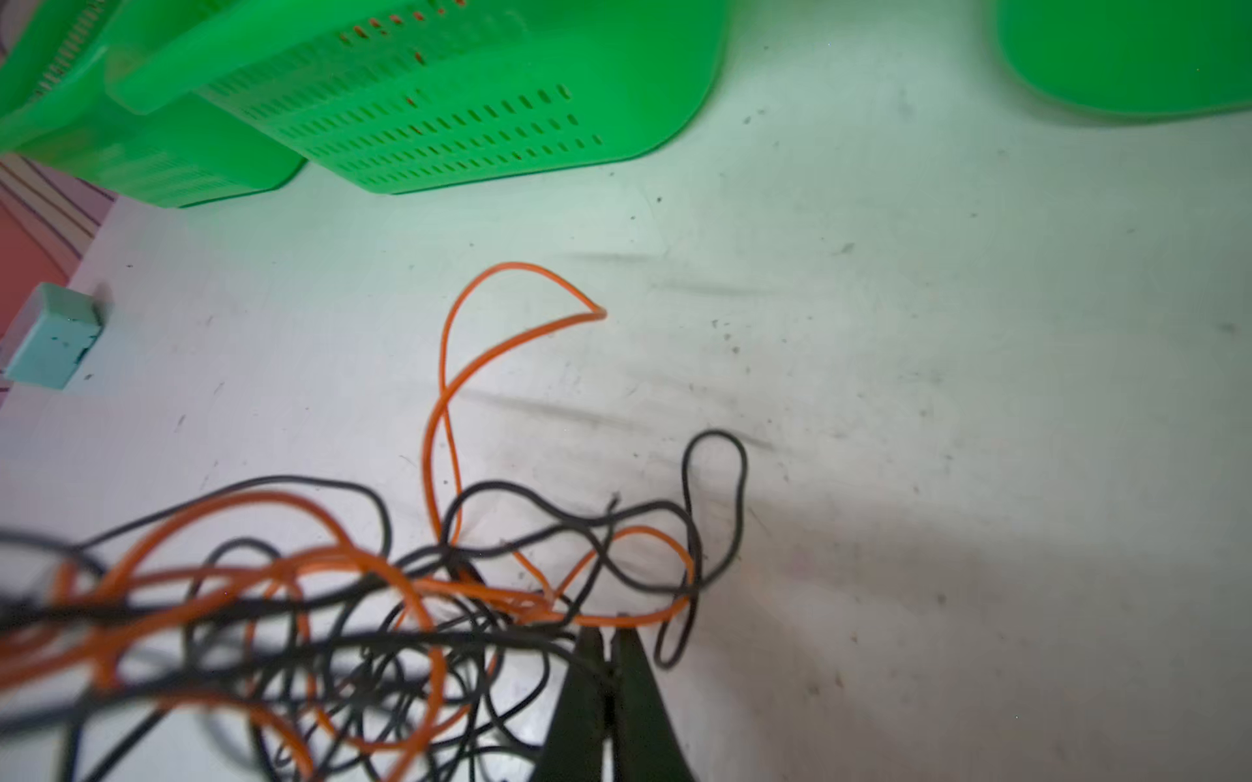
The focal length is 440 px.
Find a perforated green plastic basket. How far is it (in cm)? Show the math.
Location: (428, 93)
Edge pixels: (115, 96), (703, 96)
Size in pixels = 703 - 115 = 588 px
Actual size ≈ 20.8 cm
Depth = focal length * actual size / size in pixels = 440 * 20.8 / 588 = 15.6 cm
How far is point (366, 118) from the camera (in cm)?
16.3
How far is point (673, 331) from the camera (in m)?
0.146
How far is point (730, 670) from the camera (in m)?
0.111
